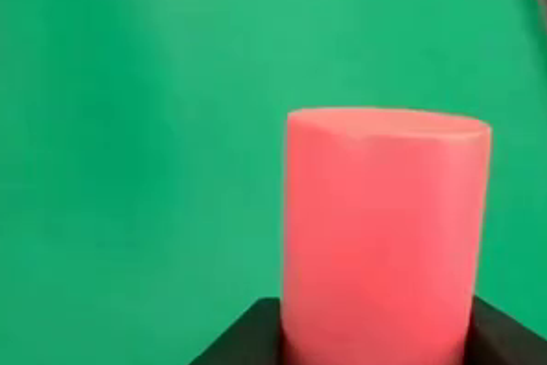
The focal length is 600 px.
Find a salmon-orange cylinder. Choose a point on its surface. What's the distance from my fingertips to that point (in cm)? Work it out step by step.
Where the fingertips would meet: at (365, 322), depth ≈ 10.9 cm
Salmon-orange cylinder: at (385, 166), depth ≈ 7.6 cm
Ahead = object depth - fingertip depth = 7.6 - 10.9 = -3.3 cm
Right of the fingertips ≈ -0.1 cm
Down from the fingertips ≈ -2.5 cm
Straight-line distance = √(ahead² + right² + down²) = √((-3.3)² + (-0.1)² + (-2.5)²) = 4.1 cm
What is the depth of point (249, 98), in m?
0.280
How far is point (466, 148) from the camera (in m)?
0.078
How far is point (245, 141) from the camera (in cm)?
27.3
